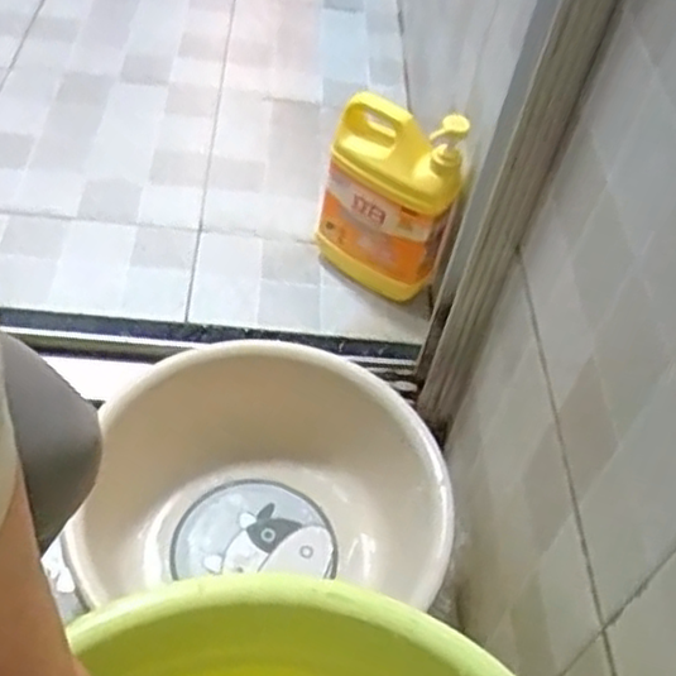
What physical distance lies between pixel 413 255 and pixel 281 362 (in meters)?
0.216

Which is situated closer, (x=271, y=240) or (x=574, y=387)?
(x=574, y=387)

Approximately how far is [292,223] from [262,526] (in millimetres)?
390

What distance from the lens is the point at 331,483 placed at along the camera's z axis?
2.740 ft

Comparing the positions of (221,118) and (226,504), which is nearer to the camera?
(226,504)

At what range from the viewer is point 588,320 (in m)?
0.556

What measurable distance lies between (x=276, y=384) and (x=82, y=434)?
38.7cm

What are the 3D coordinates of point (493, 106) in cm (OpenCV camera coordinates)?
(22.0, -32.7, 118.7)

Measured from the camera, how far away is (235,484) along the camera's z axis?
2.794 feet

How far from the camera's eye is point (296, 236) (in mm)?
1037

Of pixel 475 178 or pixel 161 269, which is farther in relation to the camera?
pixel 161 269

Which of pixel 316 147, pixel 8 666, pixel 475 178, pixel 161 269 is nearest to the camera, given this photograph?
pixel 8 666

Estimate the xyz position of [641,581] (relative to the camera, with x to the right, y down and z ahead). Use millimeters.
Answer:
(163, 131, 468)

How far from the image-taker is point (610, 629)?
492 mm

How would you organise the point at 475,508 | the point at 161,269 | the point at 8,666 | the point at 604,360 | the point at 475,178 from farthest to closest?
the point at 161,269
the point at 475,178
the point at 475,508
the point at 604,360
the point at 8,666

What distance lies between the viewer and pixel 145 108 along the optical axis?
1.206 metres

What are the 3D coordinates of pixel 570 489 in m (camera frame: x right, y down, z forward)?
(0.147, 0.096, 0.546)

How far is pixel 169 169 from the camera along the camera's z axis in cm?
111.4

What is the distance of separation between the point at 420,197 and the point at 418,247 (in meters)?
0.061

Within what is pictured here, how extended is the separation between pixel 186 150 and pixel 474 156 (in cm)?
44.6

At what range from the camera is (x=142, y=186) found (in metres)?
1.103

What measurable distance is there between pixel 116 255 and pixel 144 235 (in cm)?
5.0

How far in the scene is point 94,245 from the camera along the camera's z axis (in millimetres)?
1001
